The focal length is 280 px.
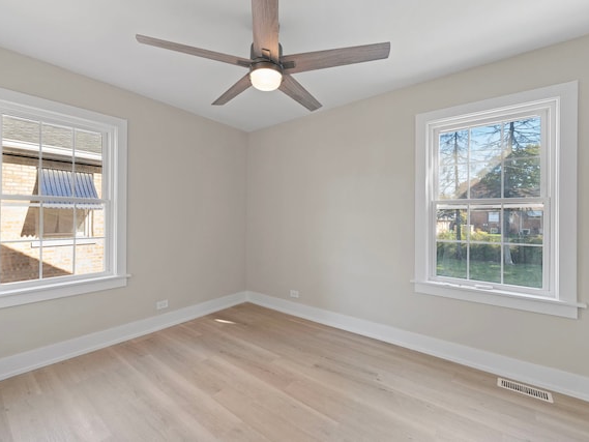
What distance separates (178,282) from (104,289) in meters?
0.84

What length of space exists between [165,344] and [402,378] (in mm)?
2342

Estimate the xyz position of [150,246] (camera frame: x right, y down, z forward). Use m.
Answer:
(-1.72, 0.31, 3.25)

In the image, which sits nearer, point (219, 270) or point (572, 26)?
point (572, 26)

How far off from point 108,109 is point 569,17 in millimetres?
3954

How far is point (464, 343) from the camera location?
2.64 metres

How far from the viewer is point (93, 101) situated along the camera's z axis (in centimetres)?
276

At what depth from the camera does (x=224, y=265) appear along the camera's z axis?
13.5 feet

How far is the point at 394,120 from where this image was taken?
120 inches

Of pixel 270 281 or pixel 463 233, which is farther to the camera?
pixel 270 281

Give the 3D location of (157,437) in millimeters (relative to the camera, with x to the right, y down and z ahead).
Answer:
(-846, 1334, 1687)

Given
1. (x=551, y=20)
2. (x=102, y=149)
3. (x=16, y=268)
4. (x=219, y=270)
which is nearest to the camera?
(x=551, y=20)

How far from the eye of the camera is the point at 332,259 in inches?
139

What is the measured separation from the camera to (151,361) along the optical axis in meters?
2.55

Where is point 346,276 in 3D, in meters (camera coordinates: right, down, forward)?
(0.62, 0.68, 3.41)

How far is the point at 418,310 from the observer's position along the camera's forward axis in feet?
9.50

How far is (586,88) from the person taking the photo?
7.14ft

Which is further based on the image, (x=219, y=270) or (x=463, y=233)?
(x=219, y=270)

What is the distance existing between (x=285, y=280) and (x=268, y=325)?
2.40ft

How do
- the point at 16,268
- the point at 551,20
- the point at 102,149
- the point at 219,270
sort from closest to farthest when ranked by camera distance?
1. the point at 551,20
2. the point at 16,268
3. the point at 102,149
4. the point at 219,270

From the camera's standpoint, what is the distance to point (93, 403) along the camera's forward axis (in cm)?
197

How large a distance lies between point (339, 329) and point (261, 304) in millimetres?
1335

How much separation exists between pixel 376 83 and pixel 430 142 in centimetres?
82
